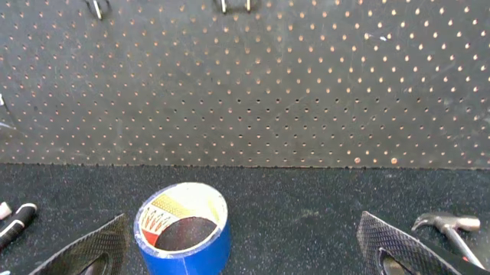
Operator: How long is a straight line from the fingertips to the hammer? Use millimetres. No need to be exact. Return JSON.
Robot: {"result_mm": 279}
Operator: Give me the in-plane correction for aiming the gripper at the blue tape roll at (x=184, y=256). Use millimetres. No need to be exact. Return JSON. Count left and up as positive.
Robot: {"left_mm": 49, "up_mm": -104}
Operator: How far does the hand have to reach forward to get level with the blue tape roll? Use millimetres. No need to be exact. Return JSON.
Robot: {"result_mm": 58}
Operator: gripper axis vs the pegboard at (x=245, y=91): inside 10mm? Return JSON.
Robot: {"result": false}
